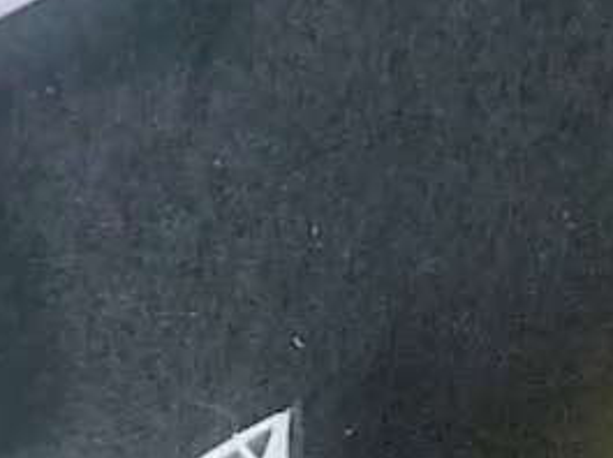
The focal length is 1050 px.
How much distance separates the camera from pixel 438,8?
14.1 centimeters.

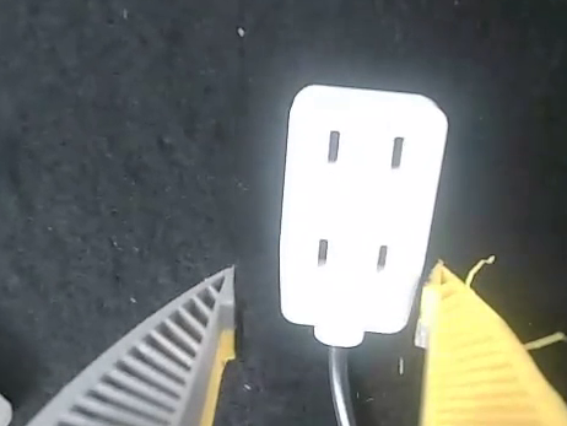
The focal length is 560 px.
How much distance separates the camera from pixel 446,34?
12.1 centimeters.

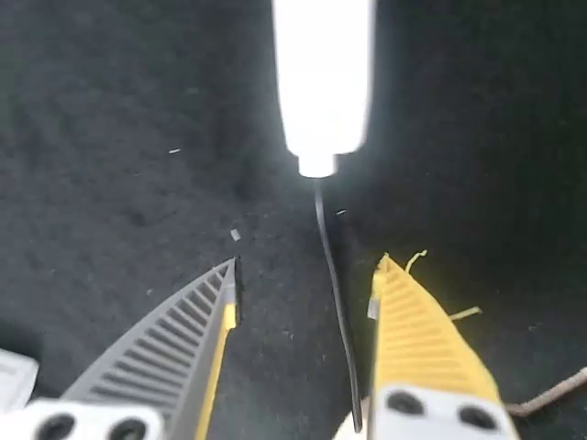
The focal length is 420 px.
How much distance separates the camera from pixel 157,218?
15.1 centimeters.

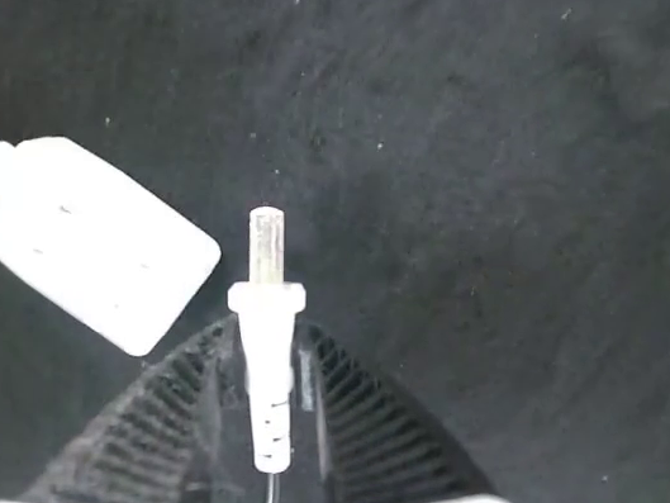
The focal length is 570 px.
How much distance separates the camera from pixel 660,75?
13.7 centimeters.

